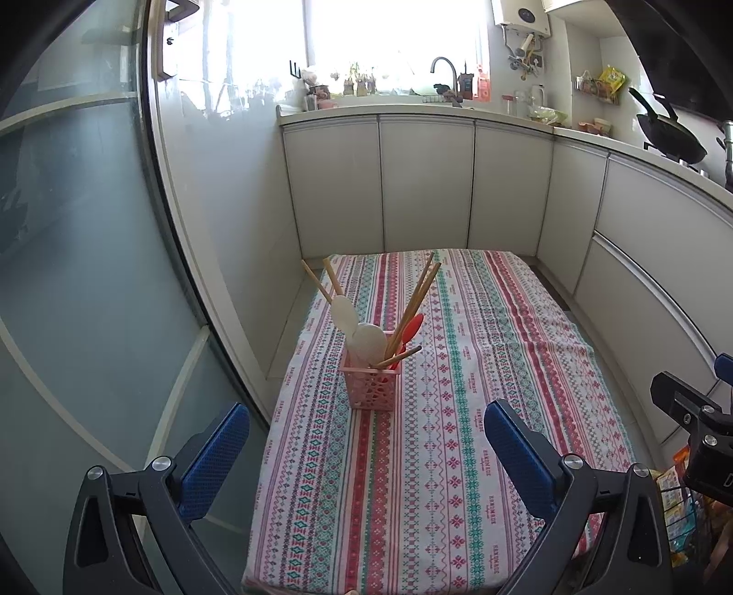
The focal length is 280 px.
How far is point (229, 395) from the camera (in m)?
0.458
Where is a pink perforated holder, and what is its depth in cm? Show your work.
Pixel: (372, 389)
Edges: (344, 375), (398, 385)
Span in the image = √((398 − 344)² + (385 − 375)²) = 55 px
Actual span ≈ 7.3 cm
Distance = focal length × actual span / span in the image = 280 × 7.3 / 55 = 37.2 cm
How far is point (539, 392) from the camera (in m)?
0.413
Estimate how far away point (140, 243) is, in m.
0.243
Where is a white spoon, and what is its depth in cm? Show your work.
Pixel: (344, 316)
Edges: (332, 298), (355, 331)
Span in the image = √((355 − 332)² + (331 − 298)²) = 40 px
Actual span ≈ 5.2 cm
Distance = focal length × actual span / span in the image = 280 × 5.2 / 40 = 36.4 cm
